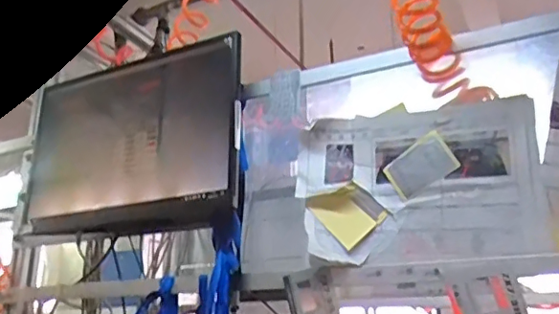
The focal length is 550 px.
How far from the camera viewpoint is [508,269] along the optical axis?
0.630m

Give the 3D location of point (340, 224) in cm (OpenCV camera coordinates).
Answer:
(7.9, 8.8, 71.3)

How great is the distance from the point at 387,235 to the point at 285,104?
0.250 m

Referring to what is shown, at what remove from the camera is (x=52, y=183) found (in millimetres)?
931

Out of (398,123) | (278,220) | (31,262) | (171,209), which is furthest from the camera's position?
(278,220)

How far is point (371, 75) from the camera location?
754mm

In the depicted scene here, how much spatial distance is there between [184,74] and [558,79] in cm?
52.6

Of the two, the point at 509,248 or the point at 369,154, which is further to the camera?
the point at 369,154

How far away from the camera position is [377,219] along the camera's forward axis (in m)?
0.701

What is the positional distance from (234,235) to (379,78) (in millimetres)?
299

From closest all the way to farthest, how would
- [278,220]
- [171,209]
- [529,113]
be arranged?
[529,113] < [171,209] < [278,220]

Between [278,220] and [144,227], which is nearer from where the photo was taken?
[144,227]

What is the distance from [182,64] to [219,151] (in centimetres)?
17.1

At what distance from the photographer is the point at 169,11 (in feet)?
4.296

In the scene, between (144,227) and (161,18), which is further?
(161,18)

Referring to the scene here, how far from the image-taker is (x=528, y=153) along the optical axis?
62.8 cm

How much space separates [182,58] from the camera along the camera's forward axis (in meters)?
0.866

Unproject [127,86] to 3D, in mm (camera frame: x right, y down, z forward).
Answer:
(-258, -120, 928)

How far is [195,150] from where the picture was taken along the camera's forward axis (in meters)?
0.816

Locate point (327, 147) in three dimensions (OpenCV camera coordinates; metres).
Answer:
(0.066, -0.012, 0.746)

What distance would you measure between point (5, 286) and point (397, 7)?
2.722 feet

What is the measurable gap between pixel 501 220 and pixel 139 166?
534 mm

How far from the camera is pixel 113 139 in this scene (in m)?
0.901
